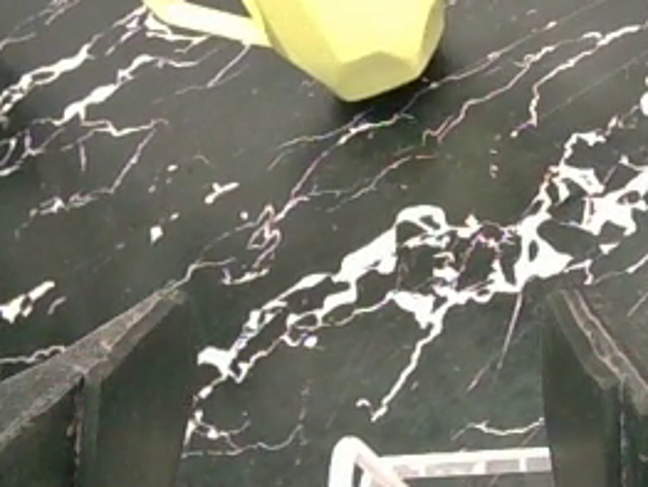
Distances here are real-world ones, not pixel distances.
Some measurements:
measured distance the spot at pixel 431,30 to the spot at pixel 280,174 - 9 cm.
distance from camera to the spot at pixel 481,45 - 43 cm.
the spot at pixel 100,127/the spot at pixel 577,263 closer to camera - The spot at pixel 577,263.
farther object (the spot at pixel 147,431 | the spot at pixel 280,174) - The spot at pixel 280,174.
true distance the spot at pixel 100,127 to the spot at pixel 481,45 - 19 cm.
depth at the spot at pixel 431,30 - 41 cm.
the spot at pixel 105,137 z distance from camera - 48 cm.
